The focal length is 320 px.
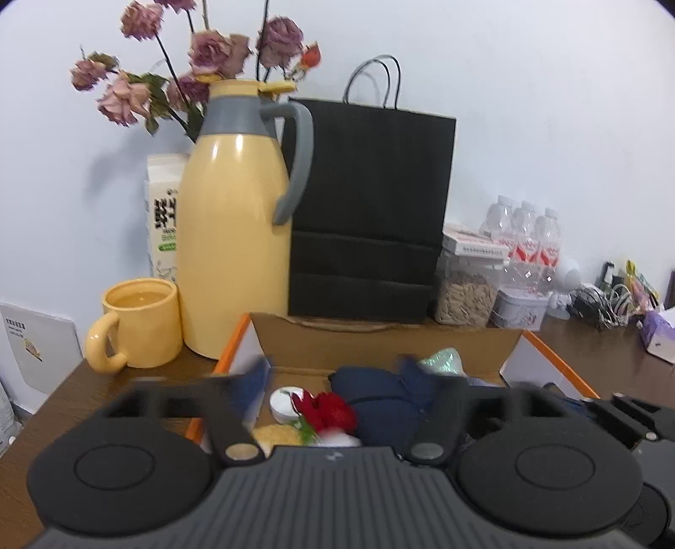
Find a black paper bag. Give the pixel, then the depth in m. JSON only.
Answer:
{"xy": [371, 211], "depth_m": 0.448}

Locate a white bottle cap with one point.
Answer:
(282, 403)

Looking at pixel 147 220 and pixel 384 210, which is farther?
pixel 384 210

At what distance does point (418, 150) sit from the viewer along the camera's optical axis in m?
0.41

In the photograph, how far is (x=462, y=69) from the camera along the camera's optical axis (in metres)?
0.47

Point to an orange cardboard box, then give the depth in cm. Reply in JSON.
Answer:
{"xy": [380, 338], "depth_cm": 32.6}

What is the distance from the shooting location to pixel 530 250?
1.754 feet

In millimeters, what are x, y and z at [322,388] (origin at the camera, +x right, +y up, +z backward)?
(-14, -110, -316)

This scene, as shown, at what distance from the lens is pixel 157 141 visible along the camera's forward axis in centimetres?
49.2

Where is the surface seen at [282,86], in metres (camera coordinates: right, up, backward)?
(-0.054, 0.198, -0.273)

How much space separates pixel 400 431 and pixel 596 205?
29.37 inches

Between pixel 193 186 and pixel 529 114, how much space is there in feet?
2.08

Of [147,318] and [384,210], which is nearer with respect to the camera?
[147,318]

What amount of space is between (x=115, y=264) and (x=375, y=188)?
561 mm

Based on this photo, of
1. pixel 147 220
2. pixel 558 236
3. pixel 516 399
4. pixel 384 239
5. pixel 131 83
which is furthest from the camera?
pixel 558 236

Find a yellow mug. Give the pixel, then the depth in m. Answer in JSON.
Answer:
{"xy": [138, 325], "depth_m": 0.284}

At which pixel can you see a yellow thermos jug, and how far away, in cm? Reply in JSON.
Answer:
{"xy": [236, 237], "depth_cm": 30.3}

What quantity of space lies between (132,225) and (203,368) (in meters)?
0.41

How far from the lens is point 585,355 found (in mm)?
411

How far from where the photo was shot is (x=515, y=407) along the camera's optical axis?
2.91 inches

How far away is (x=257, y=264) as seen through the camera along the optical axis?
32.2cm

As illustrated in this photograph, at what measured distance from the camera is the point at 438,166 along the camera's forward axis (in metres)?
0.42

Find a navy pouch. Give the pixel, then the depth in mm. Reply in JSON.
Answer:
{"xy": [375, 393], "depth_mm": 263}
